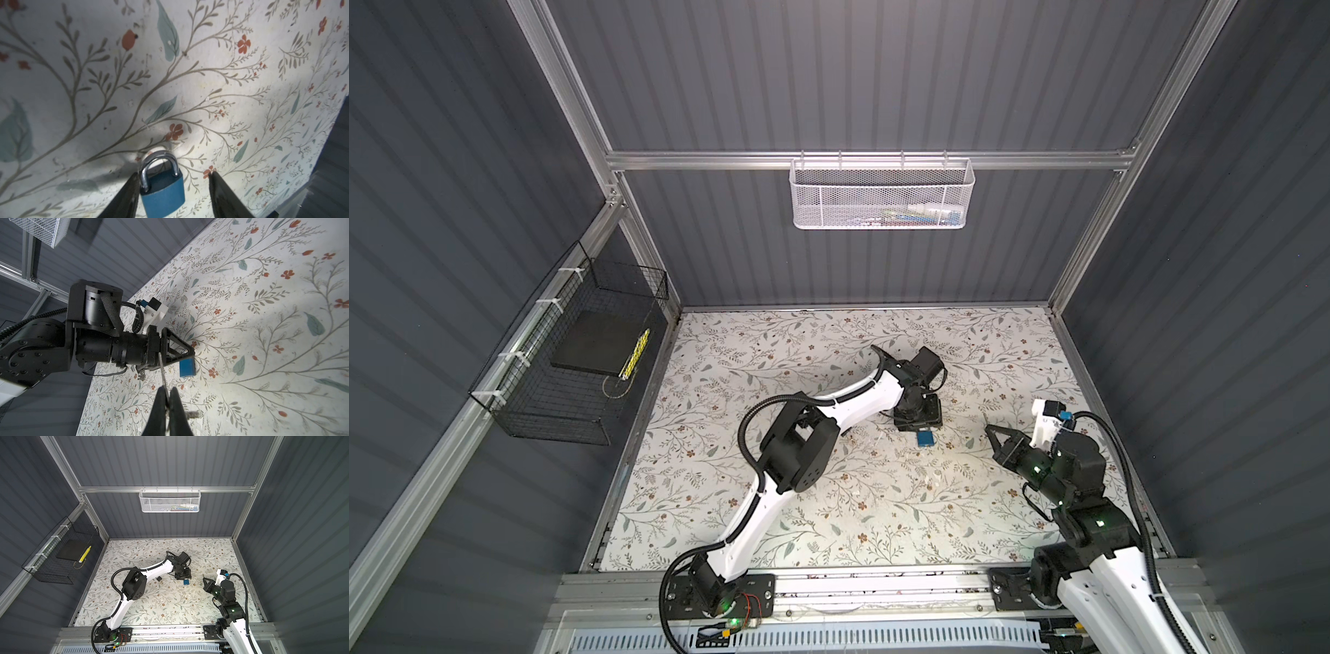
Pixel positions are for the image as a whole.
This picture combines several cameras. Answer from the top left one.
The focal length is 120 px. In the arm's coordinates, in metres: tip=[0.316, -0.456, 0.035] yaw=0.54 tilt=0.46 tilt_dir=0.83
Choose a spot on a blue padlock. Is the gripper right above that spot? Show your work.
Blue padlock: pixel (162, 193)
Going straight down, the gripper lands at: (165, 164)
Offset right in the image ≈ -0.008 m
Offset up in the image ≈ -0.010 m
Image right, in the arm's axes = (cos(yaw), sin(yaw)) = (cos(0.54), sin(0.54)) = (0.858, 0.514)
Image up, in the arm's axes = (-sin(yaw), cos(yaw)) = (-0.514, 0.858)
Move = offset right × image right + offset up × image up = -0.008 × (0.858, 0.514) + (-0.010) × (-0.514, 0.858) = (-0.002, -0.013) m
Goal = tip + move = (0.316, -0.456) + (-0.002, -0.013) = (0.314, -0.469) m
Distance to move = √((-0.002)² + (-0.013)²) = 0.013 m
Lined up (within 0.02 m)? 0.013 < 0.02, so yes
